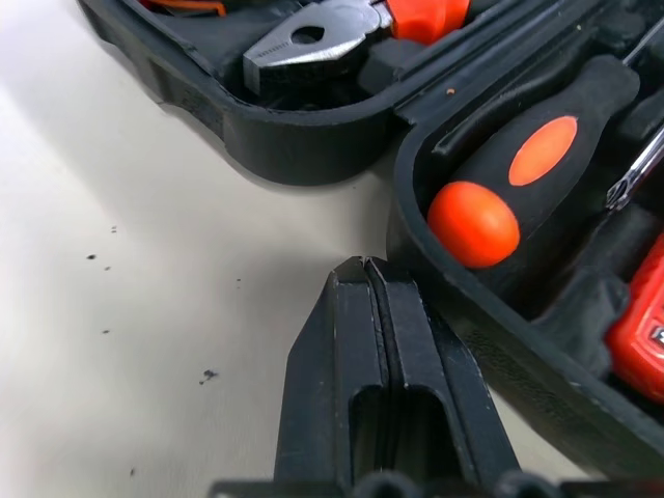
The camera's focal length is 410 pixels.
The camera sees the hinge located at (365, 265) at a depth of 9 cm.
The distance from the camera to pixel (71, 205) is 11 cm.
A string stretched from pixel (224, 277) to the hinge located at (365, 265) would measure 4 cm.
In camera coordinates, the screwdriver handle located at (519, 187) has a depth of 9 cm.
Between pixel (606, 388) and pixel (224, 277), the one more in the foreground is pixel (606, 388).
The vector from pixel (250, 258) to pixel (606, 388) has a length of 8 cm.
